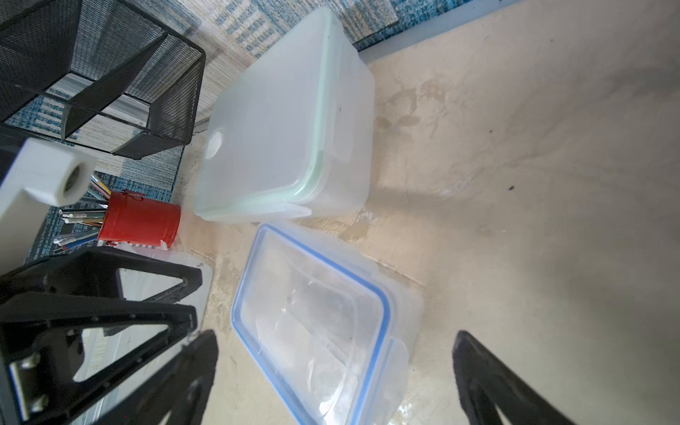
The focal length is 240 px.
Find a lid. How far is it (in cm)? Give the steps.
Location: (317, 353)
Edges: (284, 401), (332, 260)
Apparent size = sqrt((332 - 284)^2 + (401 - 260)^2) = 149 px
Actual size ≈ 8.6 cm
Depth = focal length * actual size / apparent size = 240 * 8.6 / 149 = 13.9 cm
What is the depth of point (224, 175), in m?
0.219
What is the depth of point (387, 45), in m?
0.250
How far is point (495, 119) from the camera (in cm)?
15.1
